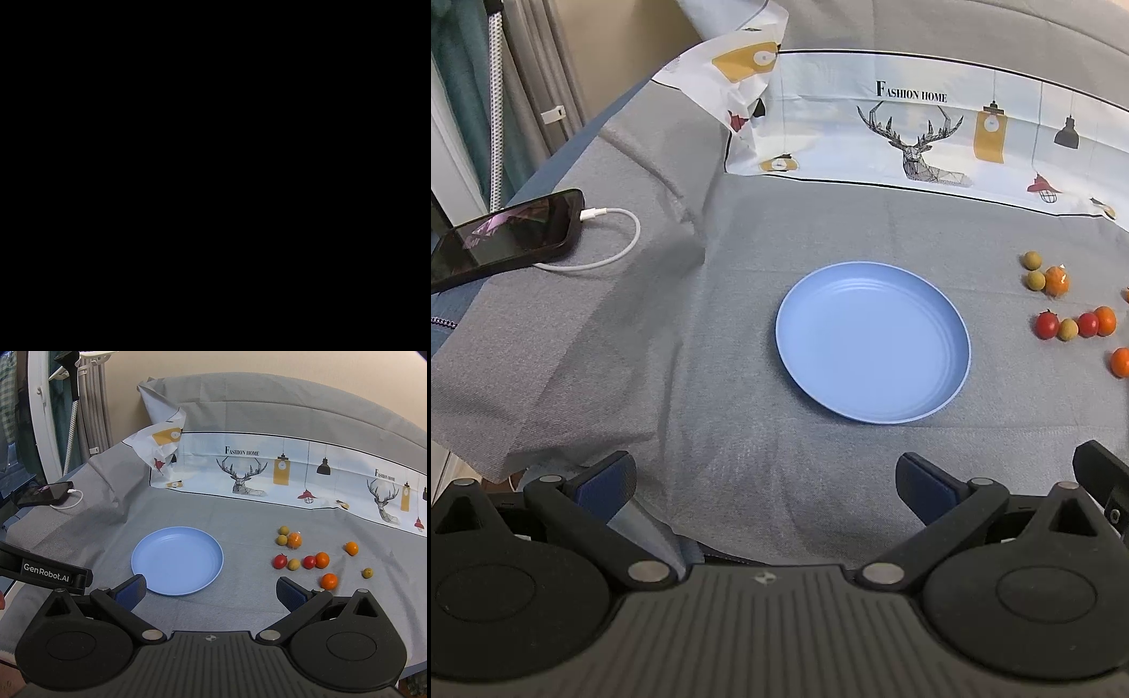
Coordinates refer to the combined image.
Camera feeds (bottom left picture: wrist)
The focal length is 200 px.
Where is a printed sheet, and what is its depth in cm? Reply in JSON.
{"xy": [293, 471], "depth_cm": 68.0}
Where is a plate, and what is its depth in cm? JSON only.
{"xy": [178, 560], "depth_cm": 42.8}
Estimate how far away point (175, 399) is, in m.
0.646
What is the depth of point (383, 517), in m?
0.568
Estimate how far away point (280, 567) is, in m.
0.417
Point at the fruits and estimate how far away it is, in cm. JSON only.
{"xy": [308, 558], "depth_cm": 41.7}
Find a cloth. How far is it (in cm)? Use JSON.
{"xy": [240, 517], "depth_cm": 56.8}
